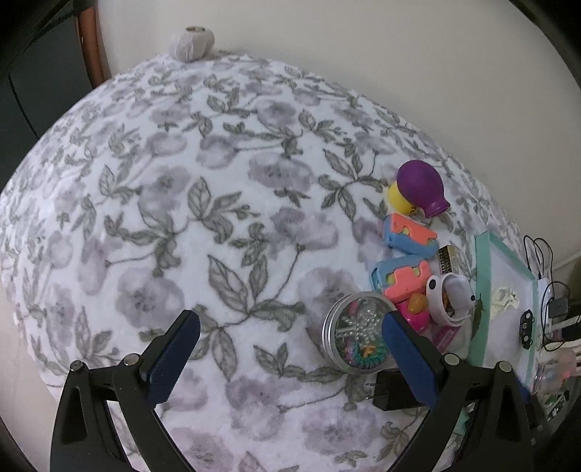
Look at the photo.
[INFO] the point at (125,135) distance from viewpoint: 0.236 m
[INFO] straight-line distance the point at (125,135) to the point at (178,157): 0.127 m
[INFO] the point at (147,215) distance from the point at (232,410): 0.206 m
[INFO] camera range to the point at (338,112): 0.314 m
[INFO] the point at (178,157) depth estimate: 0.232 m
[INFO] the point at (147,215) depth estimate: 0.199 m
